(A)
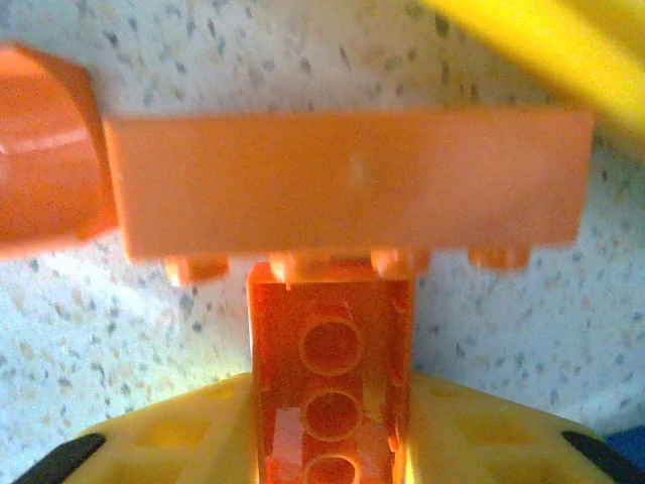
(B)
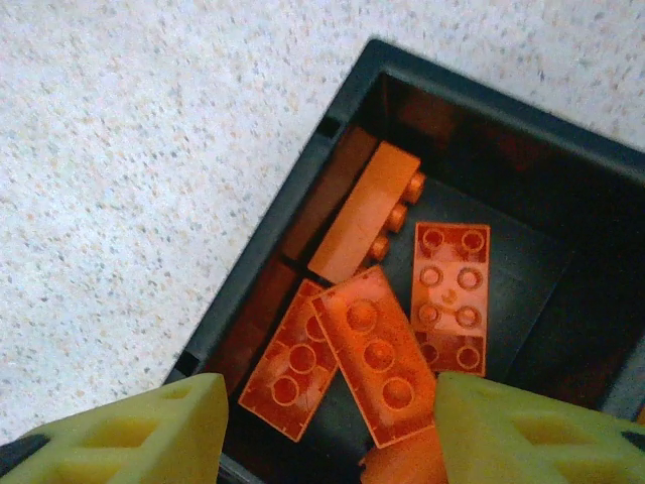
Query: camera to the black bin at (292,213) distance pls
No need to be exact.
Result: 5 in
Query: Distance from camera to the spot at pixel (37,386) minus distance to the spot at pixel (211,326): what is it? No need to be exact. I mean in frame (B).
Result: 4 in
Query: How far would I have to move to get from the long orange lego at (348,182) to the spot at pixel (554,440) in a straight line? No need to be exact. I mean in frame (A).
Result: 2 in
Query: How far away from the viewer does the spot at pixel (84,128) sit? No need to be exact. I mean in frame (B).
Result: 10 in
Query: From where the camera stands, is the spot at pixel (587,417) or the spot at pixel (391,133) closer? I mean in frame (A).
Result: The spot at pixel (391,133)
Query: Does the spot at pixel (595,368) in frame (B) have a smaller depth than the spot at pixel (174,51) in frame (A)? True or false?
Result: False
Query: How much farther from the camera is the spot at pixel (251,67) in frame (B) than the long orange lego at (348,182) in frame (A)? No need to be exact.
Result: 7 in
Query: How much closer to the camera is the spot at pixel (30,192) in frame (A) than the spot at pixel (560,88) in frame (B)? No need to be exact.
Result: 5 in
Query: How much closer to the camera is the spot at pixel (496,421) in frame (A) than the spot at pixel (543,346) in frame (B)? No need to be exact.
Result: 4 in
